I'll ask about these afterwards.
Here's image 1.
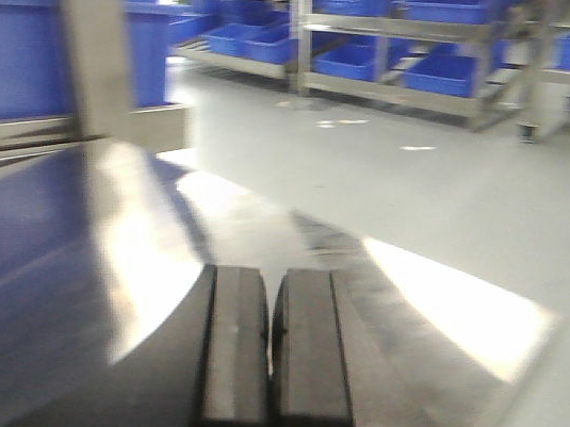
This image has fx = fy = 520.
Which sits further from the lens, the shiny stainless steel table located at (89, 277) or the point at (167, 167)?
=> The point at (167, 167).
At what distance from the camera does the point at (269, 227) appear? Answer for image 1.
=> ~48.2cm.
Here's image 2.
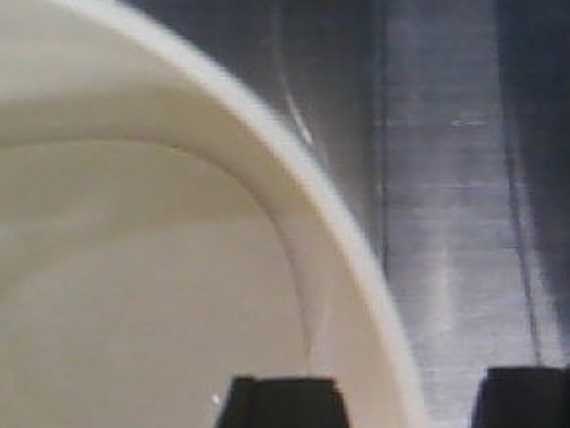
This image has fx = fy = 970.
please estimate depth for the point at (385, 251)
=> ~20.3cm.
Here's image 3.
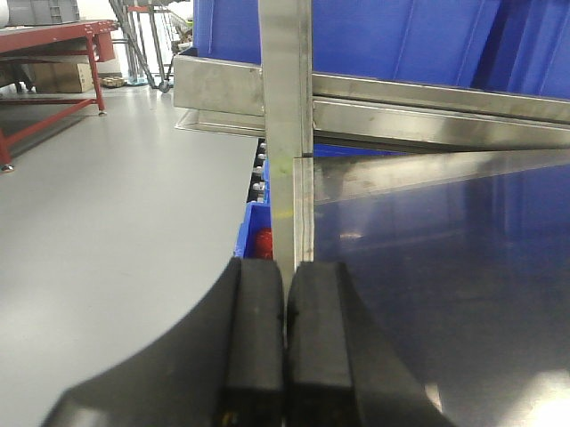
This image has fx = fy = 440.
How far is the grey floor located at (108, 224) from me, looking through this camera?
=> ~199.3cm.
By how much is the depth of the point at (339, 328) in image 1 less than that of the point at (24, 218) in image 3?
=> 199.1cm.
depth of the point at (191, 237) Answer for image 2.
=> ~19.4cm.
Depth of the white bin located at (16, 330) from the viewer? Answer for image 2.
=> ~19.8cm.
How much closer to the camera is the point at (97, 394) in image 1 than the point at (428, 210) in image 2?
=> 13.1cm.
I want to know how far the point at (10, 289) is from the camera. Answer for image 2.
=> ~20.0cm.
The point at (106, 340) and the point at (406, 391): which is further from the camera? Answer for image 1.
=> The point at (106, 340).
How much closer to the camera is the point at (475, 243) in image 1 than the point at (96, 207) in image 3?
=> 33.6cm.
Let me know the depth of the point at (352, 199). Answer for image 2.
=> ~20.1cm.
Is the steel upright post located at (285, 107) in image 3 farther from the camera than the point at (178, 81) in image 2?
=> Yes.
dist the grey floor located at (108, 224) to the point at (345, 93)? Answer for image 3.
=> ~163.7cm.
